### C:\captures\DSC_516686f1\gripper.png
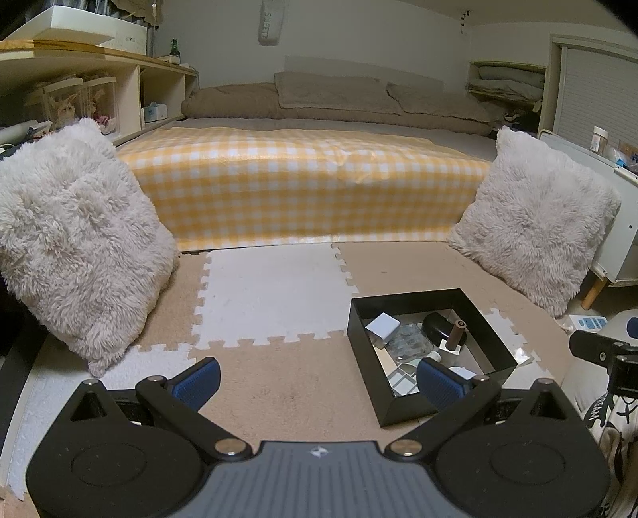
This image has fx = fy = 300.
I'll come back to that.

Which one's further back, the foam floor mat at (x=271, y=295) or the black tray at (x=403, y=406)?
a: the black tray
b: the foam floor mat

b

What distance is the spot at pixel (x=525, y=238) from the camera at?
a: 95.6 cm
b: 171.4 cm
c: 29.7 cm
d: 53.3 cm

d

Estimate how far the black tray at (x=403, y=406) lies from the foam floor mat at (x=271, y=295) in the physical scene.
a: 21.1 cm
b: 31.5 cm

b

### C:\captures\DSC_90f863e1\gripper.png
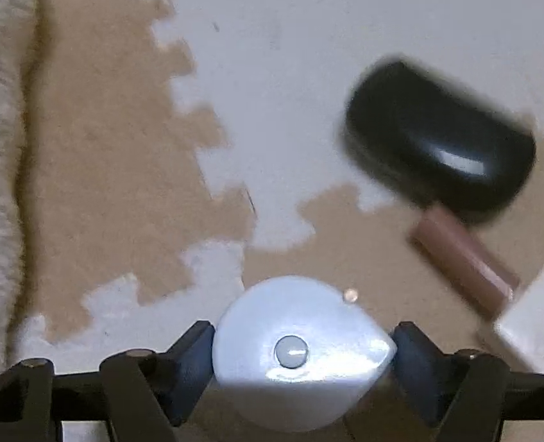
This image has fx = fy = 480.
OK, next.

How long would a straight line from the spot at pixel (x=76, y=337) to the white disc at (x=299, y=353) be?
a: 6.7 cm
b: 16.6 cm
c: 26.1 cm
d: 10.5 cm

d

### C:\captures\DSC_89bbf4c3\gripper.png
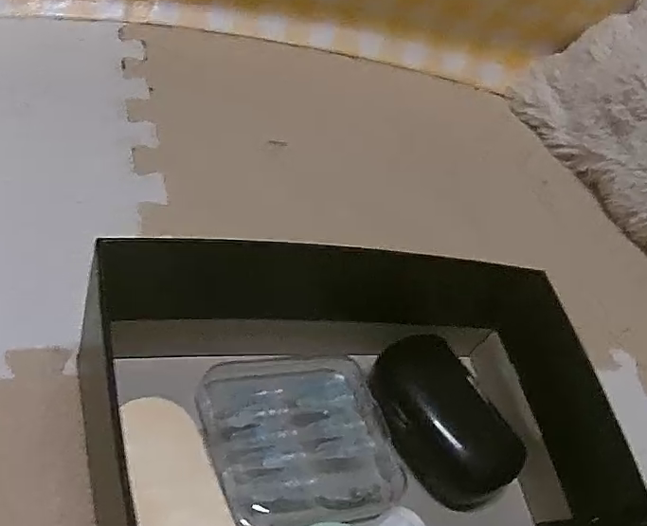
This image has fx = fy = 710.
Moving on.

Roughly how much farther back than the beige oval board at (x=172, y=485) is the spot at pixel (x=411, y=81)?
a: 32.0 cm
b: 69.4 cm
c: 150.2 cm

a

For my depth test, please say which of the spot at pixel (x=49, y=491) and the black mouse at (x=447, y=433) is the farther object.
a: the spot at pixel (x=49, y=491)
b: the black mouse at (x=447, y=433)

b

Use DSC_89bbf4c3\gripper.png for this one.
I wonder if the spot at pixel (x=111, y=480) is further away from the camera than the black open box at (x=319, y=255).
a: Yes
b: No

b

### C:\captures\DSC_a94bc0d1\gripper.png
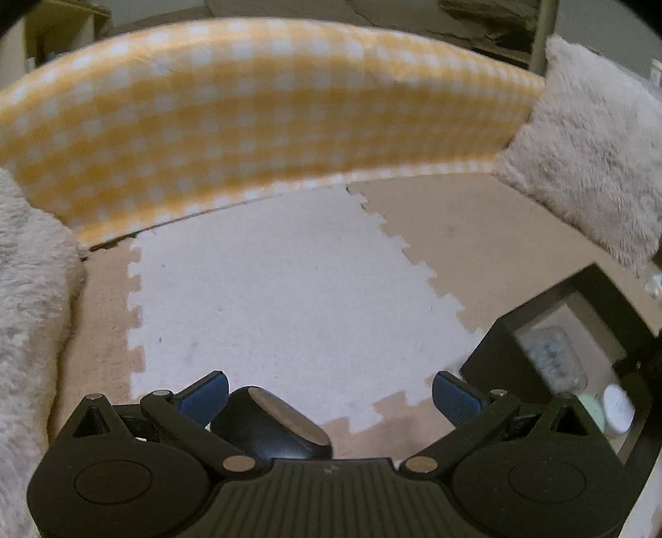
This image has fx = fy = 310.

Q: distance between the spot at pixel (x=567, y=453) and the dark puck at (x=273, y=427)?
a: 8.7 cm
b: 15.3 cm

b

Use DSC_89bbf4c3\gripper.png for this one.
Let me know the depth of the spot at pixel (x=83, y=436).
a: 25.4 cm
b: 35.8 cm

a

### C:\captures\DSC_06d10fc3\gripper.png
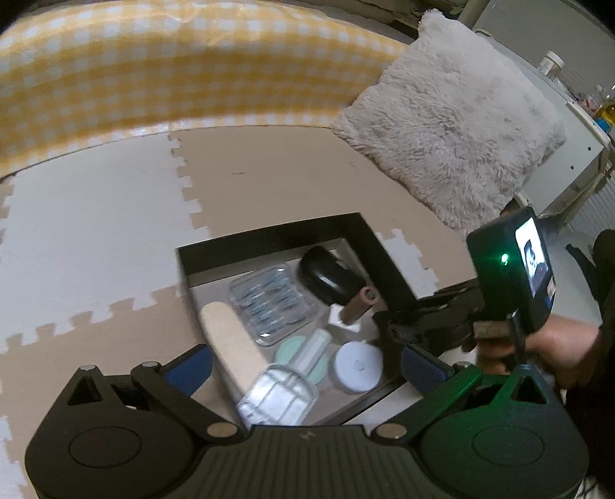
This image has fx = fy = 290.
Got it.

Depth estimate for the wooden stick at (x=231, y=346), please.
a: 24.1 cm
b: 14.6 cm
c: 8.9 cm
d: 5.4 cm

a

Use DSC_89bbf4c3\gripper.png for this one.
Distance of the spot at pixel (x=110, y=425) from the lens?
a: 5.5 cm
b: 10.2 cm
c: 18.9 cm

c

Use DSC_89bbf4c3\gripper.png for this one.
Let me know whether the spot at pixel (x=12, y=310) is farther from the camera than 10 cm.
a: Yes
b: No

a

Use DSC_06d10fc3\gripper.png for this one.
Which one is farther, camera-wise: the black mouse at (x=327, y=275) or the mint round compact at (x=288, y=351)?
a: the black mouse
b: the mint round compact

a

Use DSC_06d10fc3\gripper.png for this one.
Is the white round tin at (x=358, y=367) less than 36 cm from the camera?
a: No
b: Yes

b

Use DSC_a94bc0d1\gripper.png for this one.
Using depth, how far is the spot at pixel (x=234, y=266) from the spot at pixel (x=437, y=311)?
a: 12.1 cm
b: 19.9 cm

b

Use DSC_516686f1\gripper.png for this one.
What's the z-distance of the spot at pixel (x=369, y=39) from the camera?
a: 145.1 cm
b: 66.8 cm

a

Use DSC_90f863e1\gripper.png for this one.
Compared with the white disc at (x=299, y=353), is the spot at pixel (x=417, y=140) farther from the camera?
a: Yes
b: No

a

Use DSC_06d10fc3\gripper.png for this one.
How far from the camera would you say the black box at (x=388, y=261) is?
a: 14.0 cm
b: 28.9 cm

b

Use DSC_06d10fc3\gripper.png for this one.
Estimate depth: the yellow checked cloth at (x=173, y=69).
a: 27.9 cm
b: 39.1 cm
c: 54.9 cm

a

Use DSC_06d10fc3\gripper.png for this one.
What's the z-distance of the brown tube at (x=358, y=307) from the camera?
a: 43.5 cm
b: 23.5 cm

b

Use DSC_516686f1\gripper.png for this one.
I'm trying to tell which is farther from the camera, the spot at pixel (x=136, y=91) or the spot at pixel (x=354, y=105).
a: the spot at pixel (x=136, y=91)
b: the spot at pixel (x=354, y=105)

b

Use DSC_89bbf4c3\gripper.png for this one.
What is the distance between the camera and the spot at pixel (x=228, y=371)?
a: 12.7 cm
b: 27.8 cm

b

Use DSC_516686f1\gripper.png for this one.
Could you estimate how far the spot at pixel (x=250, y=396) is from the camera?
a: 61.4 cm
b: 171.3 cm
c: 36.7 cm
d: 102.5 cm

c

